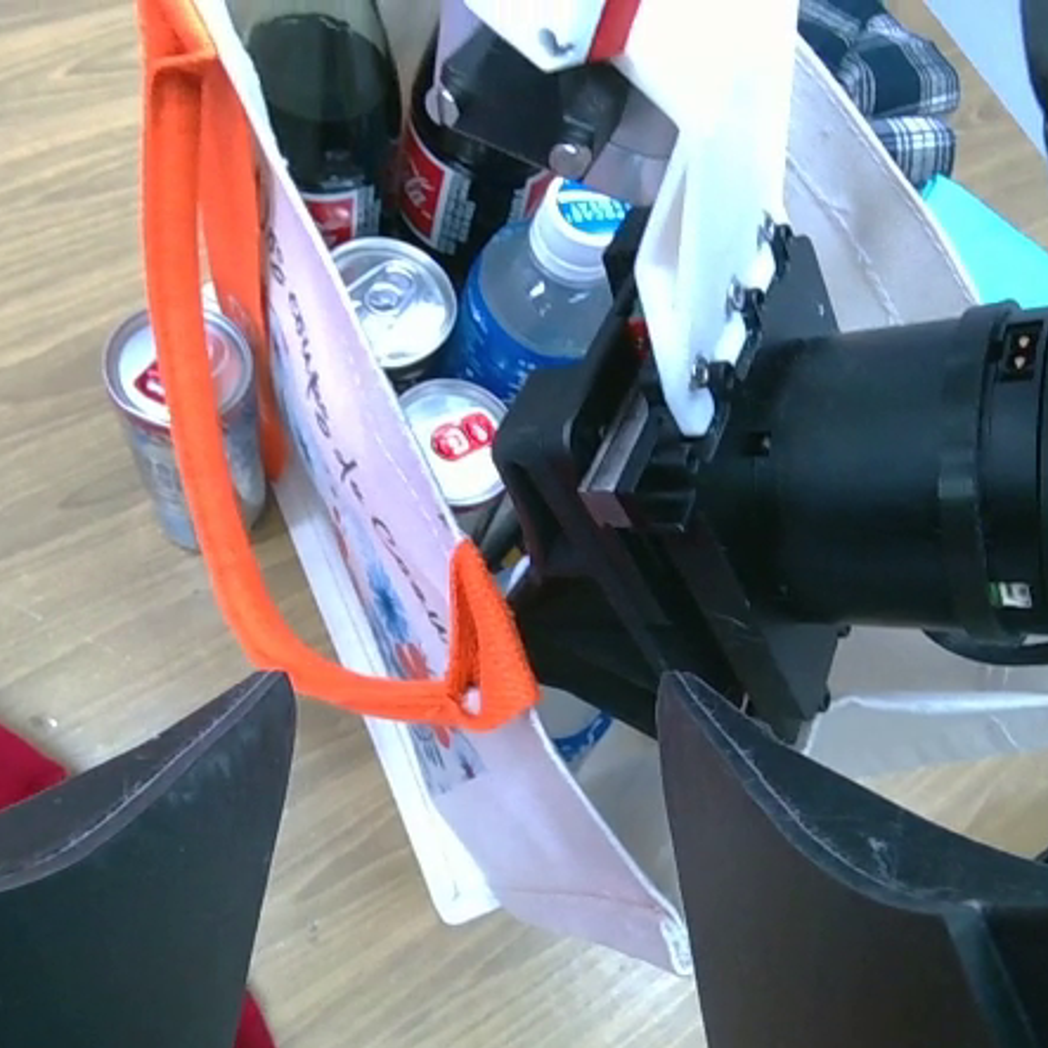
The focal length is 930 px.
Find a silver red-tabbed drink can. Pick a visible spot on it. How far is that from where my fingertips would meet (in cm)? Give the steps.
Where the fingertips would meet: pixel (472, 696), depth: about 14.9 cm
Silver red-tabbed drink can: pixel (403, 296), depth: about 34.5 cm
Forward = object depth - fingertip depth = 34.5 - 14.9 = 19.6 cm
Right of the fingertips: about -3.4 cm
Down from the fingertips: about -12.4 cm
Total distance = sqrt(forward^2 + right^2 + down^2) = sqrt(19.6^2 + (-3.4)^2 + (-12.4)^2) = 23.4 cm
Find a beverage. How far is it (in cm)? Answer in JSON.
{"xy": [462, 188], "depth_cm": 34.7}
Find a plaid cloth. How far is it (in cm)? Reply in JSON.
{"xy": [893, 72], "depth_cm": 60.6}
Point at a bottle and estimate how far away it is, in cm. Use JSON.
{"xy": [320, 53], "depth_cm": 29.6}
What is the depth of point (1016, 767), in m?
0.51
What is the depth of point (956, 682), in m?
0.24
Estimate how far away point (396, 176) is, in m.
0.35
